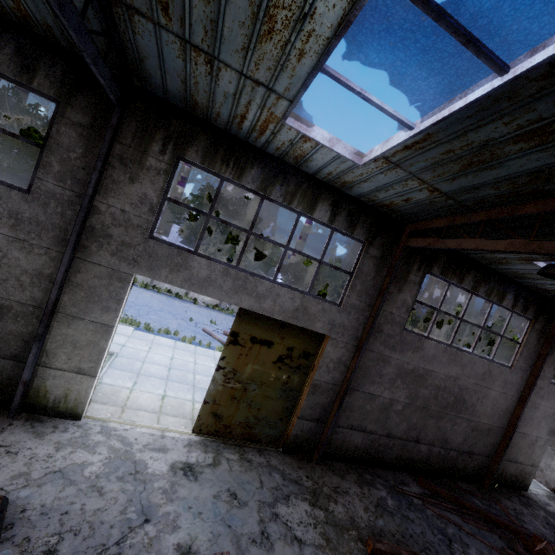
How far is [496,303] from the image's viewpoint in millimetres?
10039

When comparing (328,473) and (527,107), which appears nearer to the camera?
(527,107)

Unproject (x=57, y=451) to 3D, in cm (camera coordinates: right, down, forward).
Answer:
(-463, 366, 585)

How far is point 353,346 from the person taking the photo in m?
8.60

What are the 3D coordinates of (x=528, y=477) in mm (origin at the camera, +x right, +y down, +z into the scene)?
(10849, 8638, 11992)

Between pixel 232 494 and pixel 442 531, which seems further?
pixel 442 531

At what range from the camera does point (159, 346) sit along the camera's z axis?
41.7ft

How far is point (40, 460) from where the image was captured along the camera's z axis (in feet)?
18.1

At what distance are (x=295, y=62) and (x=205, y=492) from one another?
848 centimetres

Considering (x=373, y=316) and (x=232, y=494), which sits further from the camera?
(x=373, y=316)

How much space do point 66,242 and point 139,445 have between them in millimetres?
5096

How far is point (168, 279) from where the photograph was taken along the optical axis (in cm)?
687

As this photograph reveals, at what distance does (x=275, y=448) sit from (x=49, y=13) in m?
11.3

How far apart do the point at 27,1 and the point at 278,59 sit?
15.1 ft

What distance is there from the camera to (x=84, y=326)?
652cm

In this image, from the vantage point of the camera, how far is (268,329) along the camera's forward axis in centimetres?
800

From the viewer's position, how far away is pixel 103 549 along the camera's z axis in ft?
14.8

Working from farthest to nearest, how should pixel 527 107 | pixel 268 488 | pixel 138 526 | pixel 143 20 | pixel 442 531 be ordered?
pixel 442 531, pixel 268 488, pixel 138 526, pixel 143 20, pixel 527 107

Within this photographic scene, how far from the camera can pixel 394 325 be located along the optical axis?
890cm

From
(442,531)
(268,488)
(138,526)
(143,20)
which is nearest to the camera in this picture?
(143,20)

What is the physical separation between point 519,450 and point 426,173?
1309 centimetres

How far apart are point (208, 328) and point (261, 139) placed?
1358 cm

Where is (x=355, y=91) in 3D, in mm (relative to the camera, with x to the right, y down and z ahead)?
(1223, -2899, 4324)
